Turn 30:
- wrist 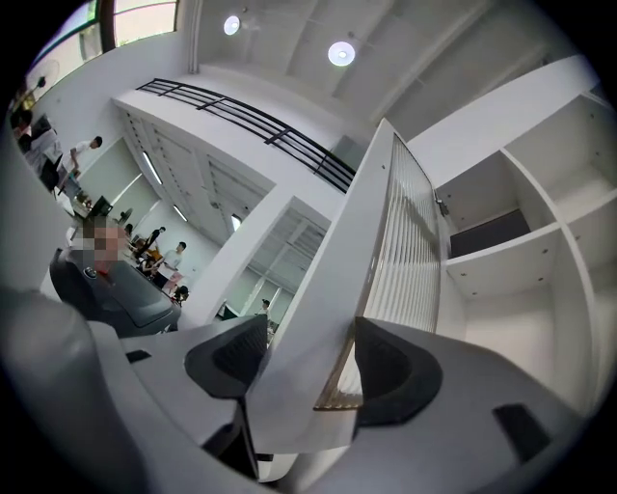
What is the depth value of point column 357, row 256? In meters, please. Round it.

Measured from the camera, point column 357, row 256 is 0.1 m away.

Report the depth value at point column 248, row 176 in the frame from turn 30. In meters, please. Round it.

As far as I can tell, point column 248, row 176 in the frame from turn 30 is 1.5 m from the camera.

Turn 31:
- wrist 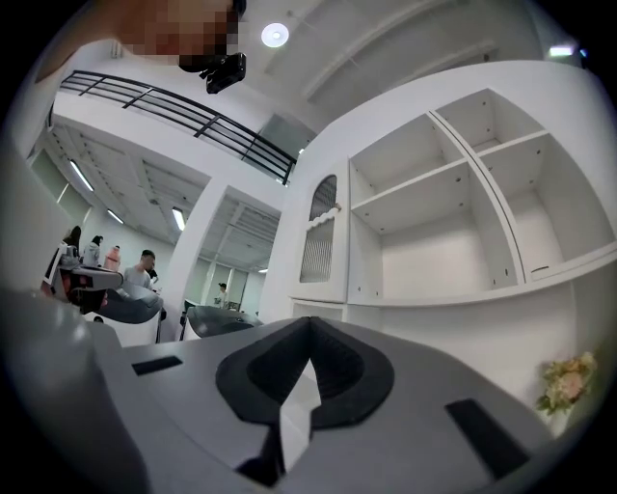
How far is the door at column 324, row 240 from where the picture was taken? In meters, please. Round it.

The distance from the camera to the door at column 324, row 240 is 0.5 m.

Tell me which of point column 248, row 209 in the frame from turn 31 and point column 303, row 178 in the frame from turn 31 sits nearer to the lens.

Between point column 248, row 209 in the frame from turn 31 and point column 303, row 178 in the frame from turn 31, the one that comes first in depth is point column 303, row 178 in the frame from turn 31.

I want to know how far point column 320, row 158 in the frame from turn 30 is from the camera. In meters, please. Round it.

Point column 320, row 158 in the frame from turn 30 appears at a camera distance of 2.2 m.

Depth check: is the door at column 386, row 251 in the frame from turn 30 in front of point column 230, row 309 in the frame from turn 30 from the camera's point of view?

yes

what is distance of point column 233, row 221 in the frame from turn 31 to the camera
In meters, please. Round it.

Looking through the camera, point column 233, row 221 in the frame from turn 31 is about 2.6 m away.

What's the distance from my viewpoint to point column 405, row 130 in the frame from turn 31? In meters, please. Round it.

The camera sees point column 405, row 130 in the frame from turn 31 at a depth of 0.4 m.

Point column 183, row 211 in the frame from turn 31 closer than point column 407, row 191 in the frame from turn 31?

no

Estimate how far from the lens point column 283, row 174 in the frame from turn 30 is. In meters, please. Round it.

The picture puts point column 283, row 174 in the frame from turn 30 at a depth of 1.5 m.

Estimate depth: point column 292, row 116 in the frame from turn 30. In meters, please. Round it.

The camera sees point column 292, row 116 in the frame from turn 30 at a depth of 2.7 m.

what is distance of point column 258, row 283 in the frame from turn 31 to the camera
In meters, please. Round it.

The depth of point column 258, row 283 in the frame from turn 31 is 6.7 m.

